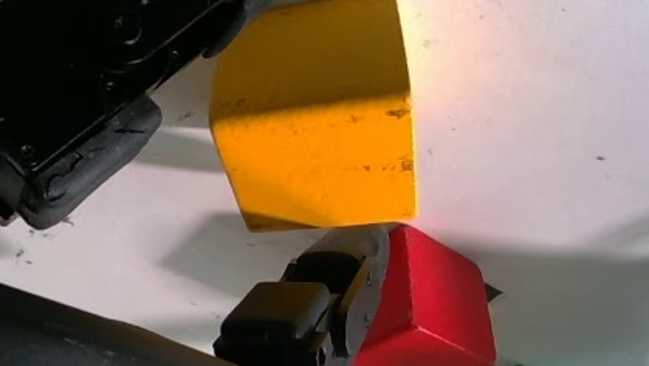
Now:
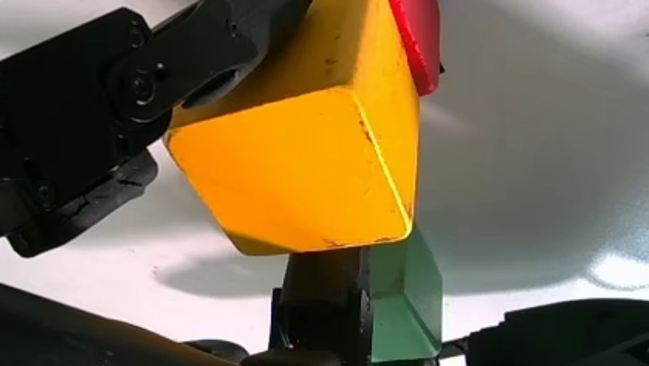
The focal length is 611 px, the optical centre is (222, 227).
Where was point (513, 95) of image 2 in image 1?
[560, 294]
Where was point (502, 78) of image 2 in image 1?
[545, 289]
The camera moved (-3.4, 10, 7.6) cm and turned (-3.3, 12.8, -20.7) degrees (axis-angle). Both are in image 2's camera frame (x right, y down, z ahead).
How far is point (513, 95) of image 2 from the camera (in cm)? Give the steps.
Match in image 1: (560, 294)
Lens distortion: small
Without the rotation = (560, 294) rotated by (3.3, -12.8, 20.7) degrees = (365, 336)
Disparity in y = 336 - 95 = 241 px
Pixels from centre = 336 - 227 = 109 px
Depth = (focal length × move down - pixels from centre × move ahead) / disparity = (611 × 10 - 109 × 7.6) / 241 = (6110 - 828.4) / 241 = 5281.6 / 241 = 21.9 cm
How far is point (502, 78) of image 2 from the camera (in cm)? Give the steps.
Match in image 1: (545, 289)
Lens distortion: small
Without the rotation = (545, 289) rotated by (3.3, -12.8, 20.7) degrees = (355, 328)
Disparity in y = 328 - 78 = 250 px
Pixels from centre = 328 - 227 = 101 px
Depth = (focal length × move down - pixels from centre × move ahead) / disparity = (611 × 10 - 101 × 7.6) / 250 = (6110 - 767.6) / 250 = 5342.4 / 250 = 21.4 cm
